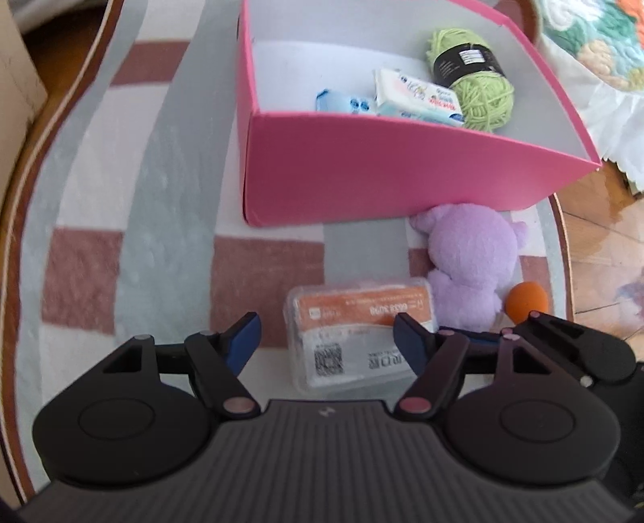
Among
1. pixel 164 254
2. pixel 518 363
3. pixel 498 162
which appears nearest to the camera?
pixel 518 363

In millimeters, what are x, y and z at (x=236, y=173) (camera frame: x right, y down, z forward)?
(-62, -53, 200)

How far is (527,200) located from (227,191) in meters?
0.266

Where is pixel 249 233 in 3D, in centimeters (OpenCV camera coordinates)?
(-4.9, -1.0, 19.1)

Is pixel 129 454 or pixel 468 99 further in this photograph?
pixel 468 99

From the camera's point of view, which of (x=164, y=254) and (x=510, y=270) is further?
(x=510, y=270)

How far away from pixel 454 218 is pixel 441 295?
55 millimetres

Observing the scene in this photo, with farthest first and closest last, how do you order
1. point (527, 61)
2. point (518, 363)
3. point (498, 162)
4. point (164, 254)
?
point (527, 61), point (164, 254), point (498, 162), point (518, 363)

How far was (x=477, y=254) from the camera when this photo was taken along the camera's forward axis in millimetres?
188

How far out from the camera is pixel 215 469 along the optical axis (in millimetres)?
40

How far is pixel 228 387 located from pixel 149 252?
0.139m

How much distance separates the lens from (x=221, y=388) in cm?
6.7

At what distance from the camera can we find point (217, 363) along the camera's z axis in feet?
0.258

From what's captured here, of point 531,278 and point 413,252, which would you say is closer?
point 413,252

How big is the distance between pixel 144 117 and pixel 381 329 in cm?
23.5

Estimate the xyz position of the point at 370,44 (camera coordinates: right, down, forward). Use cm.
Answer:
(5.0, -22.4, 27.1)

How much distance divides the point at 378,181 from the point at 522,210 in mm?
224

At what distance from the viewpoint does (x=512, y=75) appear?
245 millimetres

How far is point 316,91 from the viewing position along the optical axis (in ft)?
0.787

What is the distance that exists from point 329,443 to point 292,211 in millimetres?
140

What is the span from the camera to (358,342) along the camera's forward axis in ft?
0.513

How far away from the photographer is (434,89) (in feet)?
0.754

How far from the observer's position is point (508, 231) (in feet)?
0.677
